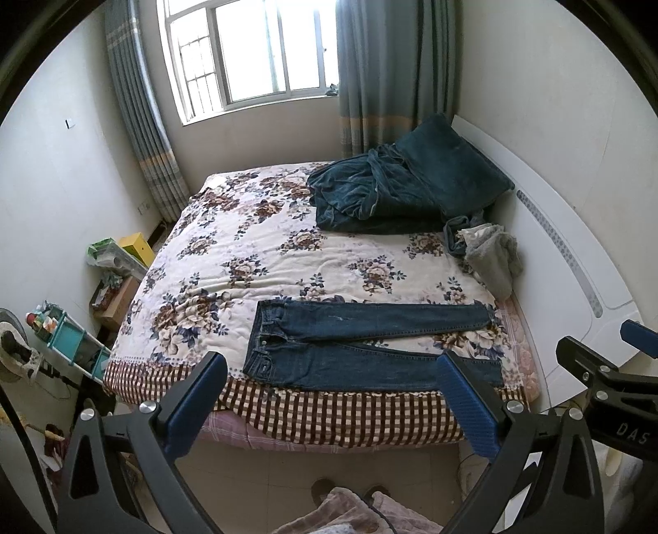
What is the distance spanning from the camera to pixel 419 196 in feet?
3.900

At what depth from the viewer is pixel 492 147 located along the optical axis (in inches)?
43.33

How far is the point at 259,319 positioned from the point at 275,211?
28.76 inches

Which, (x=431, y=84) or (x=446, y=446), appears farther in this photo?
(x=431, y=84)

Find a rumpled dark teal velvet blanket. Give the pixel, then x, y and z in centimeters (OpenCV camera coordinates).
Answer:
(383, 193), at (25.6, -41.4, 116.4)

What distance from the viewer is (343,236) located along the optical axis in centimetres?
124.3

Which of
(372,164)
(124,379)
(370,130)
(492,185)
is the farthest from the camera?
(370,130)

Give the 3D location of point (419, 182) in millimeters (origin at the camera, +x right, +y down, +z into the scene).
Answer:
(485, -526, 1251)

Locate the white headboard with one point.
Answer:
(575,254)

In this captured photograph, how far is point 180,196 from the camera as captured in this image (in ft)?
7.140

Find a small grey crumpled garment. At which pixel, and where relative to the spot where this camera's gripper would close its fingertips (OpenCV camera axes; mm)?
(489, 254), offset (664, -133, 773)

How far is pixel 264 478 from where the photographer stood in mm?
904

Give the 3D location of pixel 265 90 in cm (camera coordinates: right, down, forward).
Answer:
(-56.9, -163.5, 169.9)

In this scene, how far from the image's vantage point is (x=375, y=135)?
5.867 ft

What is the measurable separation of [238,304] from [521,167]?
148.1 centimetres

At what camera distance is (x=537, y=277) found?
82.5 centimetres

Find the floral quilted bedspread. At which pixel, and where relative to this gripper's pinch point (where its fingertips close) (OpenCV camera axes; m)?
(246, 246), offset (-0.426, -0.197, 1.108)

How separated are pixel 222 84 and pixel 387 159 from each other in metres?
1.635

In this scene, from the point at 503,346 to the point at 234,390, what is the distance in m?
1.019

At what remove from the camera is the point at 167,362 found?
32.39 inches

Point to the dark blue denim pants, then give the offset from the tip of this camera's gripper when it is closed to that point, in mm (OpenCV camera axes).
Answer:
[370,368], offset (134, 268, 675)

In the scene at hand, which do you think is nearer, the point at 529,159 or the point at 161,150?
the point at 529,159
